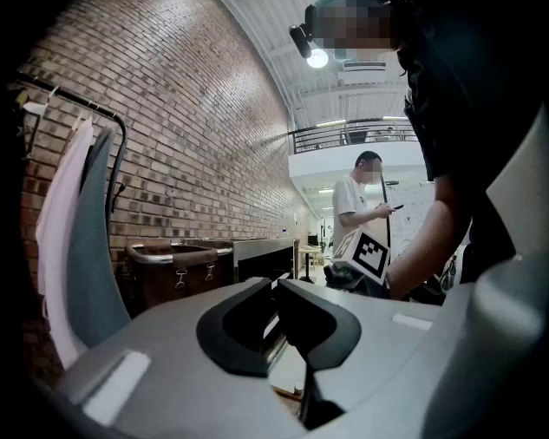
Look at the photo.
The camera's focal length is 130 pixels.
The spot at pixel x=254, y=230 is it farther from camera than the brown bin?
Answer:
Yes.
Who is nearer to the camera, the spot at pixel x=216, y=293 or the spot at pixel x=229, y=206?
Answer:
The spot at pixel x=216, y=293.
